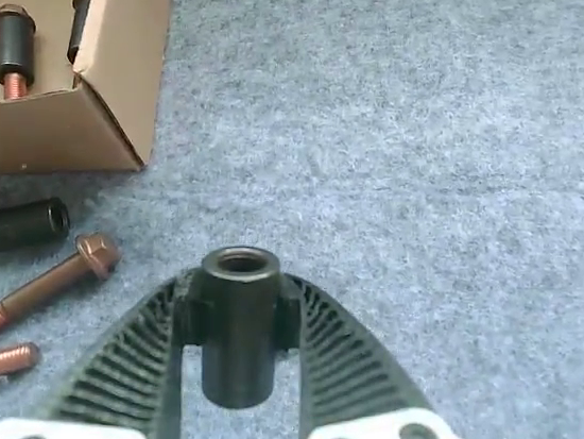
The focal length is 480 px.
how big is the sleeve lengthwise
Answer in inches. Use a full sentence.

The object referred to as the sleeve is roughly 1.5 inches long.

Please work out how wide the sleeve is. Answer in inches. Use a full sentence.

The width of the sleeve is 0.9 inches.

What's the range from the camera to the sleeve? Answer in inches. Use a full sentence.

From the lens, the sleeve is about 4.3 inches away.

